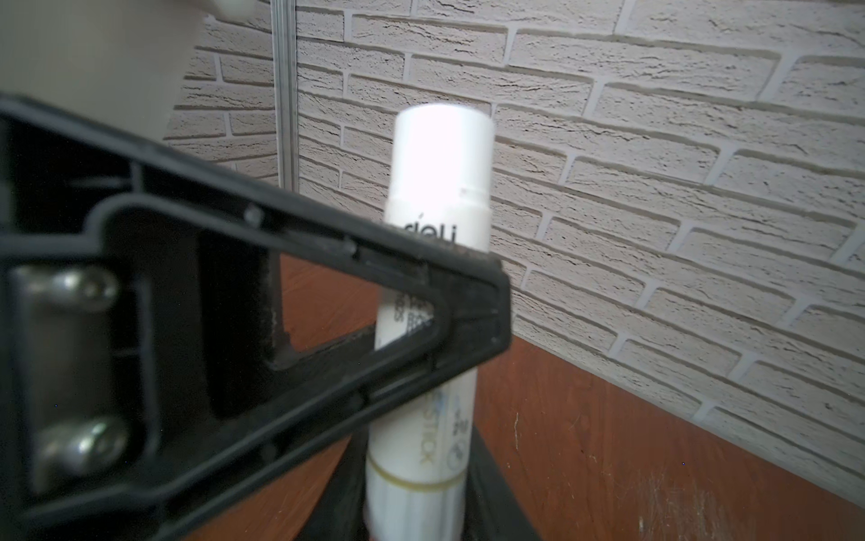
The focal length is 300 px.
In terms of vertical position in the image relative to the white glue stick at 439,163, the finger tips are further down.
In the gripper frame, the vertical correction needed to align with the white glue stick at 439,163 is 77 mm up.
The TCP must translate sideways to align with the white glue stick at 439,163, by 6 mm right.
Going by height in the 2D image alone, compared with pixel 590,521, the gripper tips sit higher.
